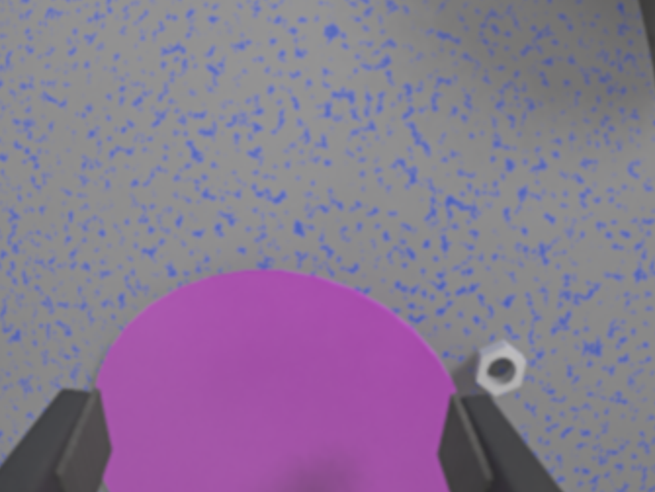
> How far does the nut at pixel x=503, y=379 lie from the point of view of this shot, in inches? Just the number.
4
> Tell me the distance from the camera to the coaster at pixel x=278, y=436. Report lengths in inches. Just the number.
5
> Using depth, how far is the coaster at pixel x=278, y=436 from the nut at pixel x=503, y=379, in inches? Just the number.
2
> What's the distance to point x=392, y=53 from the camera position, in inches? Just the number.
4
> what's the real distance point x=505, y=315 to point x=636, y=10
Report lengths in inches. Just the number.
3
